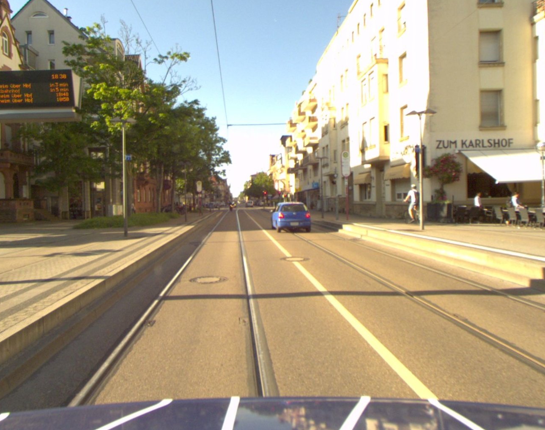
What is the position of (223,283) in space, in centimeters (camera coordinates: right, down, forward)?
(-105, 139, 781)

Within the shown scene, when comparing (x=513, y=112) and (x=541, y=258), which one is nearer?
(x=541, y=258)

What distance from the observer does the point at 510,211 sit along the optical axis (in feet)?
60.6

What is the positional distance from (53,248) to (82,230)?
8.68 m

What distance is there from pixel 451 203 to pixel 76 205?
32452 mm

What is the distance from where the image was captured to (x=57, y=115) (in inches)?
226

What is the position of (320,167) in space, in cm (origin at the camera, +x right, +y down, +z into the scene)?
(576, -616, 4972)

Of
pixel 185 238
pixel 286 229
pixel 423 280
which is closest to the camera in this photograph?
pixel 423 280

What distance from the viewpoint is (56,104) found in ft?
19.0

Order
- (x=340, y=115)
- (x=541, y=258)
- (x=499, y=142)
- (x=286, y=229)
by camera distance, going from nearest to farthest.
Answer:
(x=541, y=258) < (x=286, y=229) < (x=499, y=142) < (x=340, y=115)

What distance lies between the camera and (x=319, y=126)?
5472 centimetres

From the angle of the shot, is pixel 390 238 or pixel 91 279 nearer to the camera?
pixel 91 279

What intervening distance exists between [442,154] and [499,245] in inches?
474

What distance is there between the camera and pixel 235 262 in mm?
10541

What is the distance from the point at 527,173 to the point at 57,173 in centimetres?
3278

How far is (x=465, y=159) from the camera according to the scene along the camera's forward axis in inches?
875

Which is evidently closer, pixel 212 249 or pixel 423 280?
pixel 423 280

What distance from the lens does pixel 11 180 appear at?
29.1 meters

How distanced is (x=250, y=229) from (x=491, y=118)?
48.4ft

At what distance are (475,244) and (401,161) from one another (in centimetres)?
1543

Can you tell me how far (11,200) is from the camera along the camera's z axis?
26984mm

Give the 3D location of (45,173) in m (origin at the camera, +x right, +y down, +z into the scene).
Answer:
(-19.00, -3.41, 30.18)

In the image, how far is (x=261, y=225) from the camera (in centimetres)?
2439
